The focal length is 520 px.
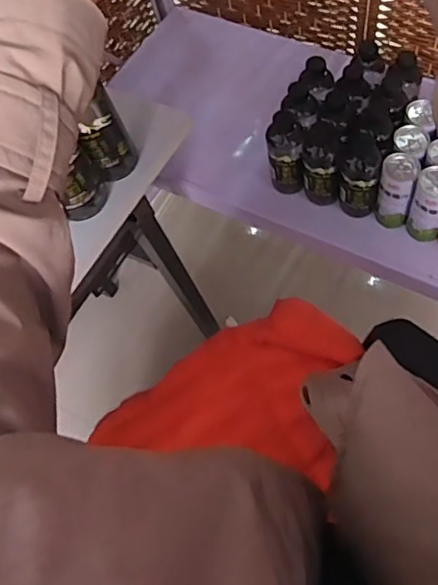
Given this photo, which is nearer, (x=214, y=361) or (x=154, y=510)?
(x=154, y=510)

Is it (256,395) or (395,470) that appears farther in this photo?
(256,395)

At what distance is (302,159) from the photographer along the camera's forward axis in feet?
2.47

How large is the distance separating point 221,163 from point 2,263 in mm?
685

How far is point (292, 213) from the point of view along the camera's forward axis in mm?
878

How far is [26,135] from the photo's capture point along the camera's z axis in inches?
10.10

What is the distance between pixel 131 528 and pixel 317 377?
475 millimetres

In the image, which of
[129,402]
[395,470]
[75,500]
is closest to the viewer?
[75,500]

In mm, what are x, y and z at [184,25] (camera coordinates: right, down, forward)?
(-78, -566, 1031)

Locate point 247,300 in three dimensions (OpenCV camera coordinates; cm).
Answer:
(8.7, 0.7, 153.6)

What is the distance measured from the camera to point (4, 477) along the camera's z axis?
201 mm

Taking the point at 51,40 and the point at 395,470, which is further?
the point at 51,40

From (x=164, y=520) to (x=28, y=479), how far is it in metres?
0.05

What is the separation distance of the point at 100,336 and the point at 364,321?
68.6cm

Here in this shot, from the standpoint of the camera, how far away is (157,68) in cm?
96.5

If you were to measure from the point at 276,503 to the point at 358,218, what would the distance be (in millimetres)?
651

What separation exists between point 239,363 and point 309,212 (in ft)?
0.95

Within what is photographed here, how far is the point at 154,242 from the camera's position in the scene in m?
0.81

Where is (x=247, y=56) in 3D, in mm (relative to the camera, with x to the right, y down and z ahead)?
(54, -468, 967)

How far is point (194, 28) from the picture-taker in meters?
1.03

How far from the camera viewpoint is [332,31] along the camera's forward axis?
1003mm

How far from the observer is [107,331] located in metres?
1.44

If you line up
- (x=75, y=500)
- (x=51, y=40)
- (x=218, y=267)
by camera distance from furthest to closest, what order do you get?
(x=218, y=267) → (x=51, y=40) → (x=75, y=500)
